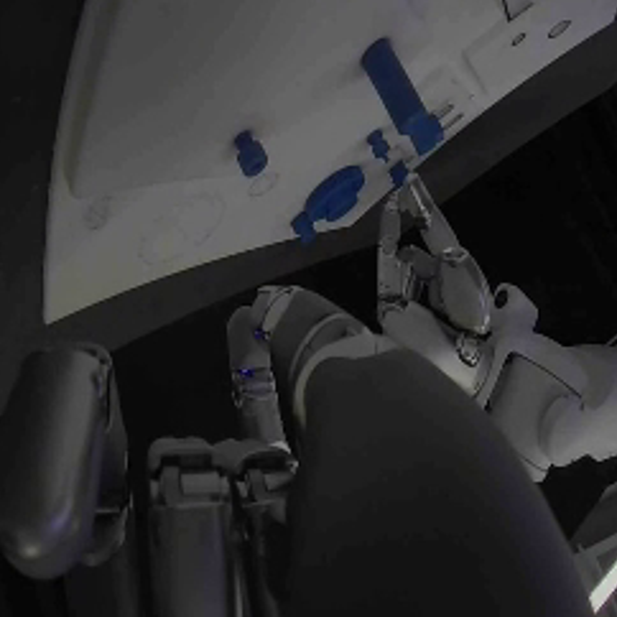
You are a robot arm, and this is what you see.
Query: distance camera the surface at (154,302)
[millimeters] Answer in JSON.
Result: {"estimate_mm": 294}
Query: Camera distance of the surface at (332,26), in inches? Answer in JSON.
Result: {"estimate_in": 5.0}
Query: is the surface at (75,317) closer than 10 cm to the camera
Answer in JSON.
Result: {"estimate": false}
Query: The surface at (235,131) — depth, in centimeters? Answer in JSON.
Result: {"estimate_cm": 15.0}
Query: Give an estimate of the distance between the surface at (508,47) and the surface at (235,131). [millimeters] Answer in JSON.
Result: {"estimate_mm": 219}
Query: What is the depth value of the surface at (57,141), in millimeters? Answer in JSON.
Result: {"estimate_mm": 108}
